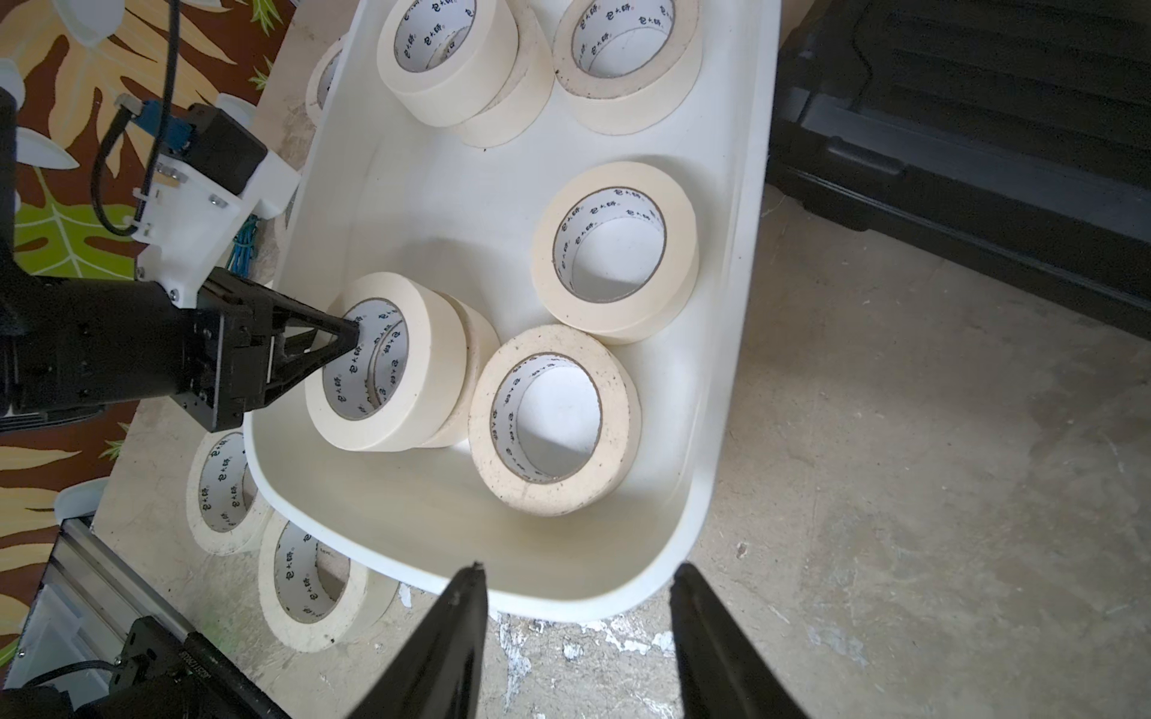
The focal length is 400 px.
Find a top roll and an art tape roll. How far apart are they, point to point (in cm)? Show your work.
Top roll: pixel (625, 81), depth ≈ 29.7 cm
Art tape roll: pixel (613, 283), depth ≈ 31.0 cm
Difference across the image ≈ 13.6 cm
Depth difference = 31.0 - 29.7 = 1.3 cm
Straight-line distance = sqrt(difference across the image^2 + depth difference^2) = sqrt(13.6^2 + 1.3^2) = 13.7 cm
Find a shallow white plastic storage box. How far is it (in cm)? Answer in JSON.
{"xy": [417, 205], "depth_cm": 39.0}
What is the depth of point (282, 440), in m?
0.295
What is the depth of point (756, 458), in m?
0.256
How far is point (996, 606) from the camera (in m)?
0.207
